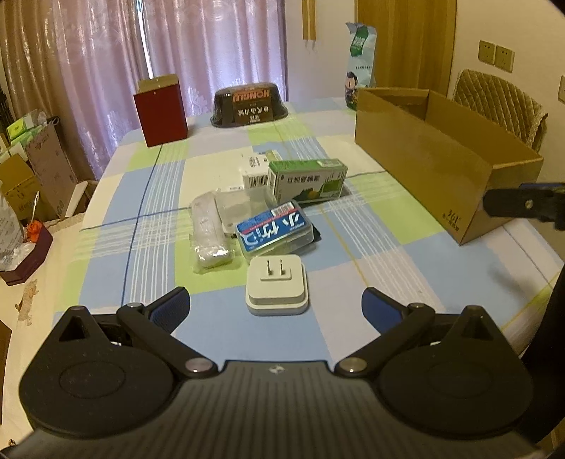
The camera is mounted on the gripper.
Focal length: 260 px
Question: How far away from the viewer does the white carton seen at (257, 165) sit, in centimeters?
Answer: 41.2

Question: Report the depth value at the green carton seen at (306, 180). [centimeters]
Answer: 35.8

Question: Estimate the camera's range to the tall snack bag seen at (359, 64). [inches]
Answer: 23.6

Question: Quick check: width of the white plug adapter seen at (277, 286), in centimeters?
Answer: 6.2

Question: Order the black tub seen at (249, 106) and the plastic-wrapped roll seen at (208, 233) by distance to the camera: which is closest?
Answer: plastic-wrapped roll

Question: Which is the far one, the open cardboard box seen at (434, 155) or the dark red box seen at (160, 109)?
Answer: dark red box

